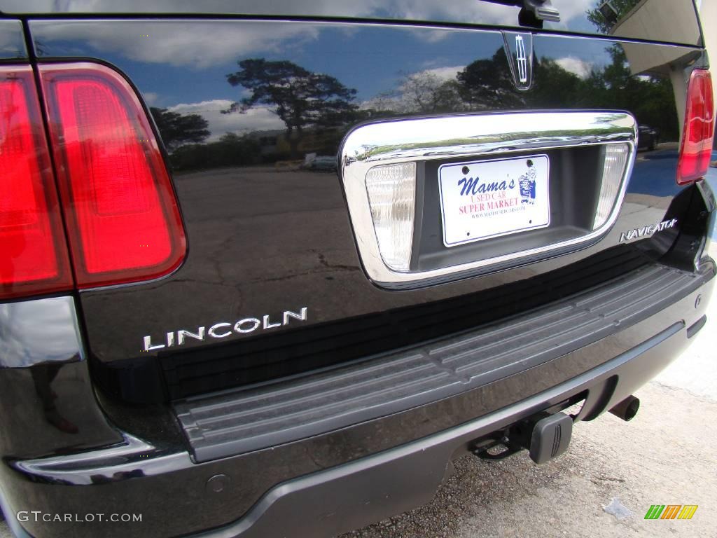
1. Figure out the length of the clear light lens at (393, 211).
0.6 ft
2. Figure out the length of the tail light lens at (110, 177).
1.1 ft
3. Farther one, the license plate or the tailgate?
the license plate
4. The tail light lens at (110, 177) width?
0.5 ft
